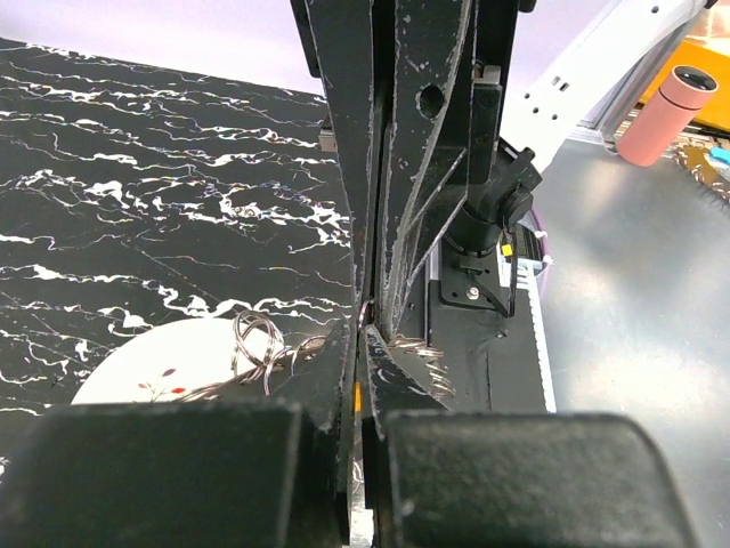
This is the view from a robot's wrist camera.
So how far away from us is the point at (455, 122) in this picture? About 16.4 cm.
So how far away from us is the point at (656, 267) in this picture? About 57.7 cm.
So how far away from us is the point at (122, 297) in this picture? About 44.4 cm.
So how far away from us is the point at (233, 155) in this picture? About 58.1 cm.
